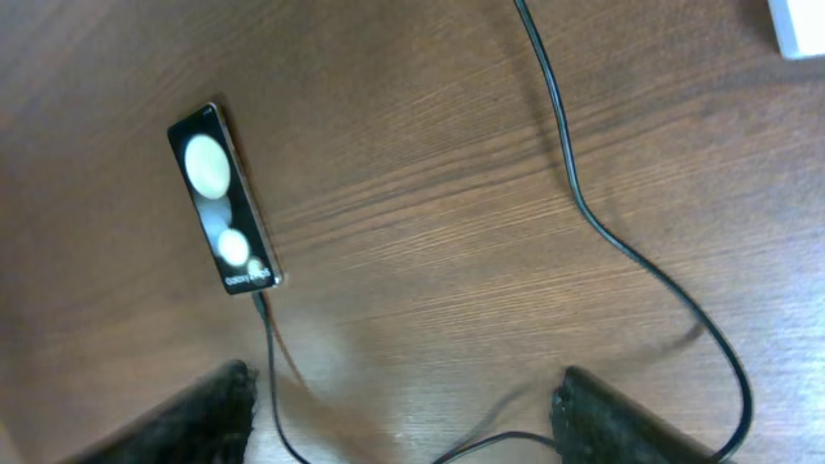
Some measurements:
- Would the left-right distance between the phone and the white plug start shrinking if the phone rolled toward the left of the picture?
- No
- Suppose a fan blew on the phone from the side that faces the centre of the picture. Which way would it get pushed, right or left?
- Left
